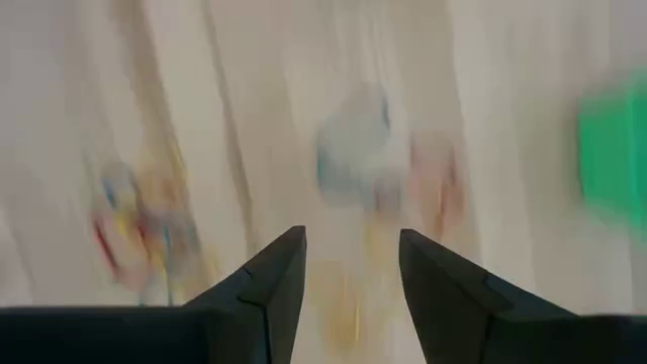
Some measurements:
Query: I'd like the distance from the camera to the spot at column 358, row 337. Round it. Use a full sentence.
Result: The depth of the spot at column 358, row 337 is 29 cm.
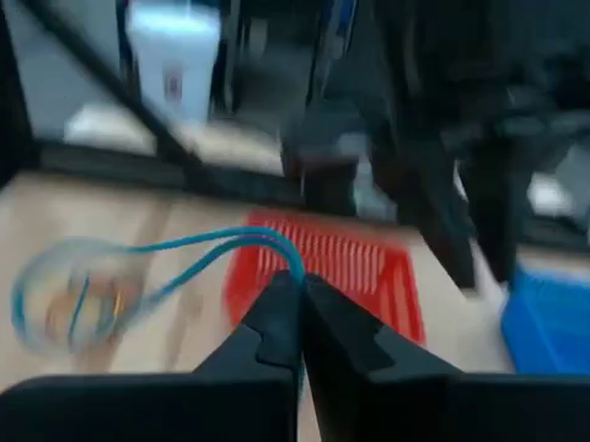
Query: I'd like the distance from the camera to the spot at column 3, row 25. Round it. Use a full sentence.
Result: The depth of the spot at column 3, row 25 is 34 cm.
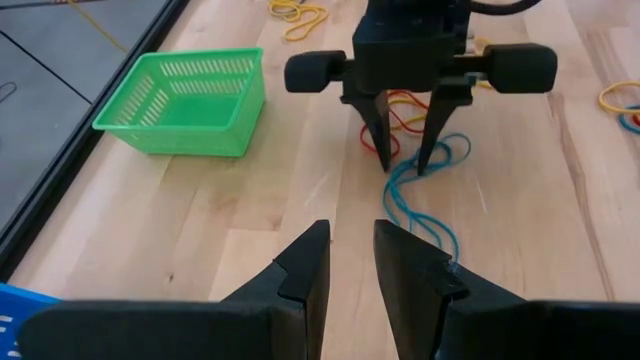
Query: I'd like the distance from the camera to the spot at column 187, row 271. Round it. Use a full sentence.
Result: The depth of the spot at column 187, row 271 is 27 cm.
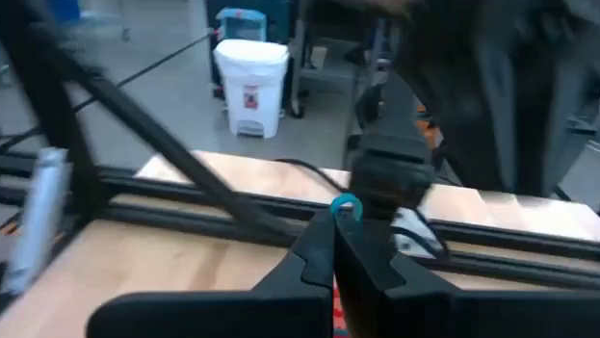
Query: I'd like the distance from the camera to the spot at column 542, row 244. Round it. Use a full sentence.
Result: The depth of the spot at column 542, row 244 is 41 cm.
